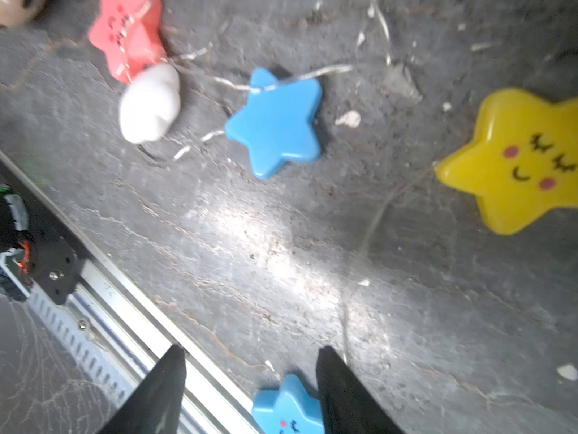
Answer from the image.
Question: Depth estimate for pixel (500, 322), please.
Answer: 145 mm

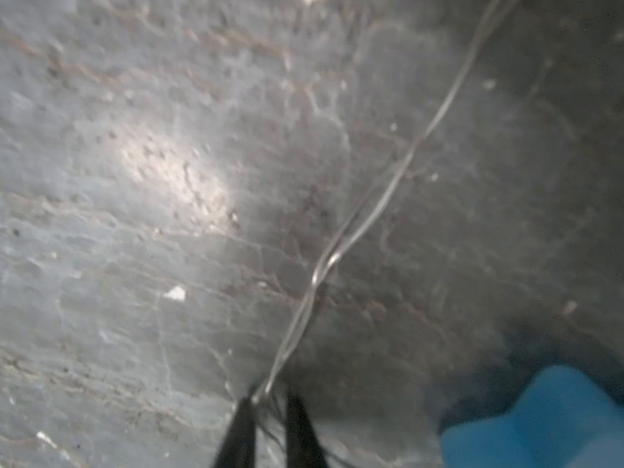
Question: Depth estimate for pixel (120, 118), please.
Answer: 64 mm

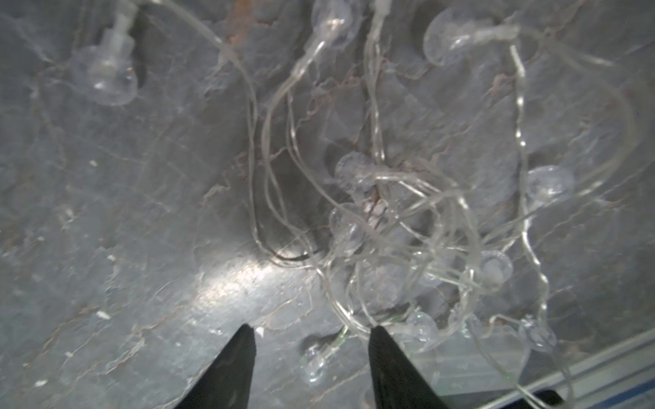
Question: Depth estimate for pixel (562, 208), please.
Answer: 123 mm

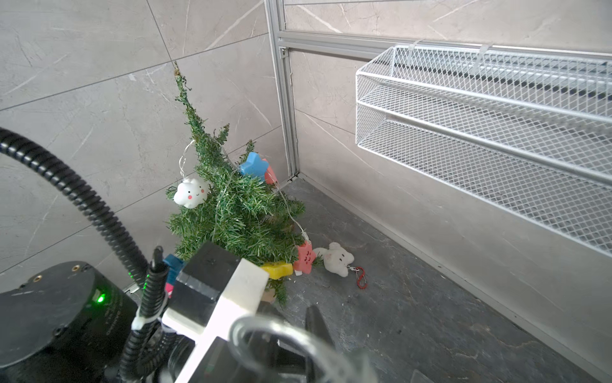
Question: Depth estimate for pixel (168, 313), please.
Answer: 105 mm

